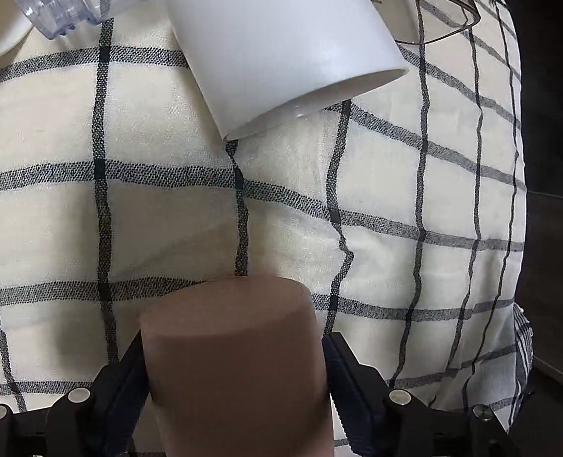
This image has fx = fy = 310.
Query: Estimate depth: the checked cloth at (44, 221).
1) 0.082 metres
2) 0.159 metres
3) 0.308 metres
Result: 1
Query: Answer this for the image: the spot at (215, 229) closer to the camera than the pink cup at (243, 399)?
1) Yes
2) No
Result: 2
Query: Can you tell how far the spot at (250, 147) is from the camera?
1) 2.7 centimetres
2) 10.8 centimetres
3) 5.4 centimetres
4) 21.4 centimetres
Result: 2
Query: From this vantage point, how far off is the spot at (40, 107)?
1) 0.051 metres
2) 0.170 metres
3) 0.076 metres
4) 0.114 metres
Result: 3
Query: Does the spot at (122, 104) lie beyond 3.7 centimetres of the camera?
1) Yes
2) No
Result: 1
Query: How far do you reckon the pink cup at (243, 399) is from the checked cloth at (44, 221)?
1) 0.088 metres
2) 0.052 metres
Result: 1
